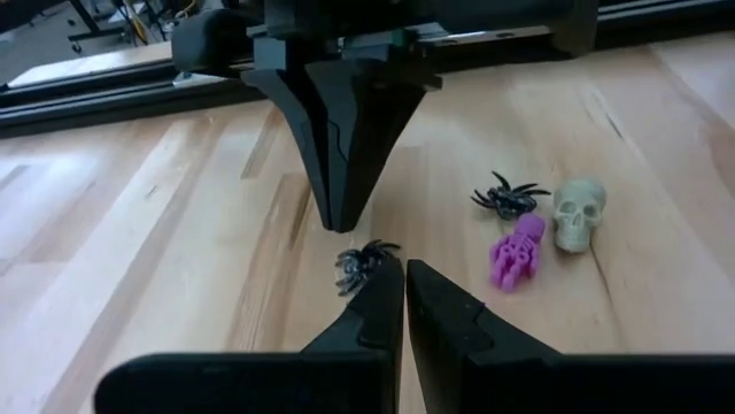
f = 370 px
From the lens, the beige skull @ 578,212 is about 5.7 in away.
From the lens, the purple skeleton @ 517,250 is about 5.7 in away.
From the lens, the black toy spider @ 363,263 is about 6.5 in away.
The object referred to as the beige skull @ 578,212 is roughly 1.2 in long.
